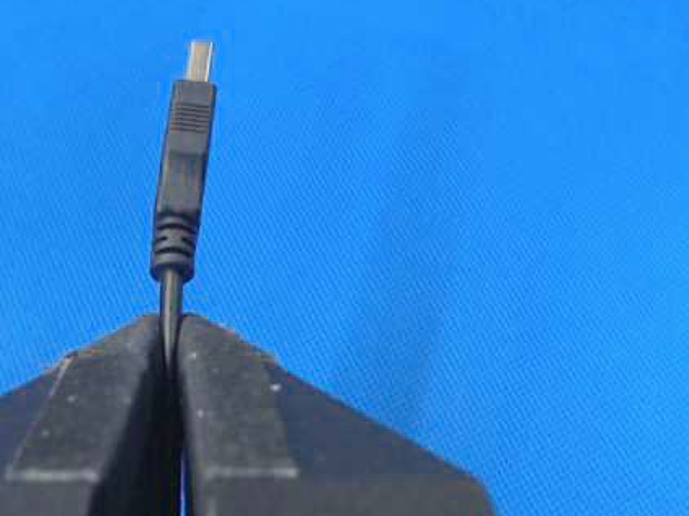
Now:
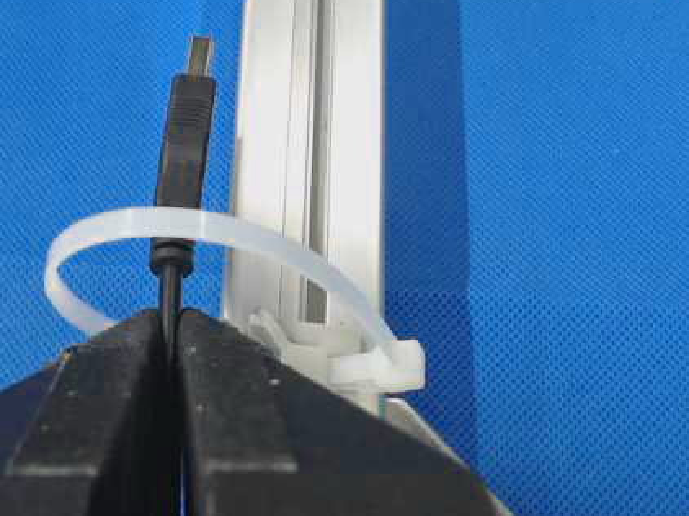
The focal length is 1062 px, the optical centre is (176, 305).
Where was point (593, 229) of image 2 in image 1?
out of view
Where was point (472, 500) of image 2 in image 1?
on the gripper
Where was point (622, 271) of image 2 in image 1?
out of view
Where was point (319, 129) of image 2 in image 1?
out of view
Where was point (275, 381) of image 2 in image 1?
on the gripper
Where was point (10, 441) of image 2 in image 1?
on the gripper
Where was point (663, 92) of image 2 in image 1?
out of view
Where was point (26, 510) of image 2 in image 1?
on the gripper
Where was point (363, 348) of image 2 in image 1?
out of view
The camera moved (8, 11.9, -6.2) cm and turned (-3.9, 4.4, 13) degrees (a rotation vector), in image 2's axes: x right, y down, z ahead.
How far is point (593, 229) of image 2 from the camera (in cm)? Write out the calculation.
In image 1: out of view, so can't triangulate
Depth ≈ 23.0 cm
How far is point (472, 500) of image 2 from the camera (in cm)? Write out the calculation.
In image 1: it moves with the camera, so can't triangulate
Depth ≈ 7.6 cm
